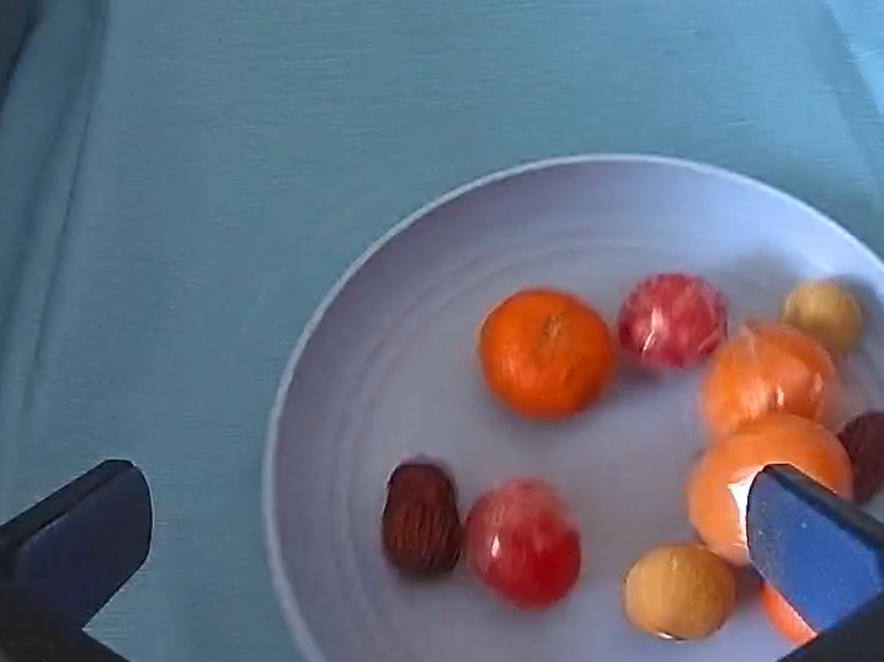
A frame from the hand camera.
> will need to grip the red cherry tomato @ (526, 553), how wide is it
Approximately 2.8 cm
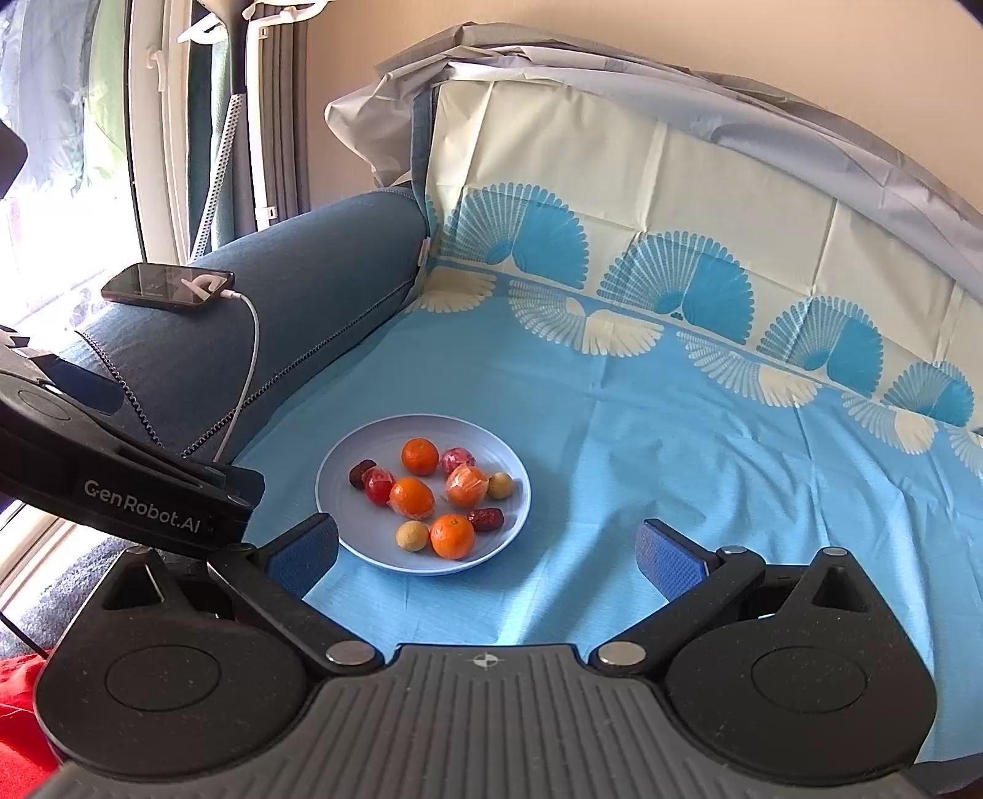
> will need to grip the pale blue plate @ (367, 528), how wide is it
Approximately 19.8 cm
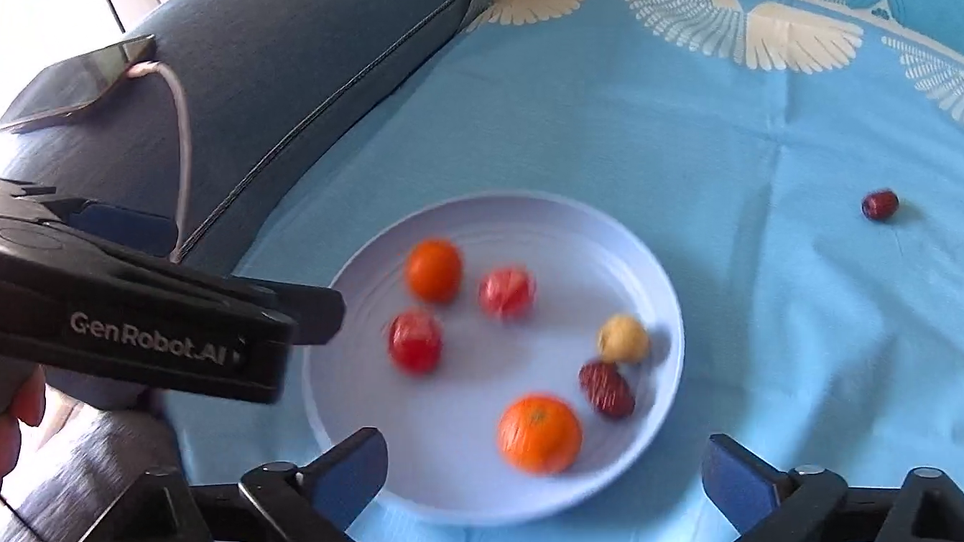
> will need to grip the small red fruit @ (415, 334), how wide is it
Approximately 2.9 cm
